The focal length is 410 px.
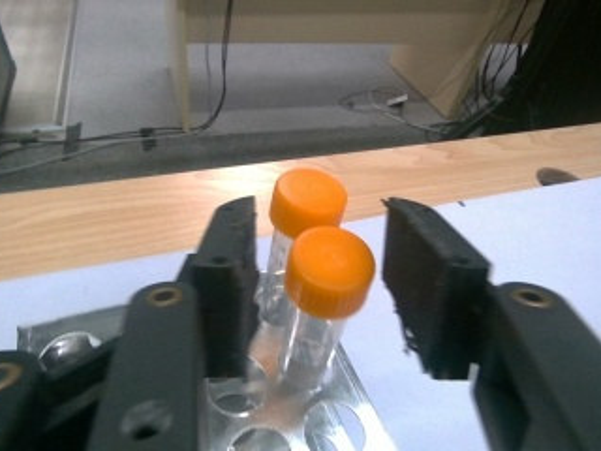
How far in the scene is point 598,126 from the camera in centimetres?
50.4

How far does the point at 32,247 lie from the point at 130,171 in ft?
3.762

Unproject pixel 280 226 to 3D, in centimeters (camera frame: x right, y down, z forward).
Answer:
(-0.6, 0.0, 11.1)

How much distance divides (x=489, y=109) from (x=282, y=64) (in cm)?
104.0

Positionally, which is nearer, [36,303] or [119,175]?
[36,303]

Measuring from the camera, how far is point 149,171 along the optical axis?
4.389 feet

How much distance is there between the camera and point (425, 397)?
0.211 metres

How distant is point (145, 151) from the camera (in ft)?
4.638

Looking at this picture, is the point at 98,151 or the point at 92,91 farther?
the point at 92,91

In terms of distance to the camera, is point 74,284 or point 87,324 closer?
point 87,324

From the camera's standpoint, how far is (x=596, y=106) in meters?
1.229

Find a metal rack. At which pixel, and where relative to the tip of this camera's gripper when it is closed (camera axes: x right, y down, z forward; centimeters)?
(70, 342), offset (-7.8, 3.6, 1.4)

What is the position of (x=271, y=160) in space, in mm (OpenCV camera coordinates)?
(-106, -233, 1465)

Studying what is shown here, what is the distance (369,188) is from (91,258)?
8.91 inches

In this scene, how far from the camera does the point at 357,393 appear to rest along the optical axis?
5.15 inches

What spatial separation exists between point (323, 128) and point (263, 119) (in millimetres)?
247

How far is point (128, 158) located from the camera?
1.370 meters

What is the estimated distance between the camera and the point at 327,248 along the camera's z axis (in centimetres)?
10.0
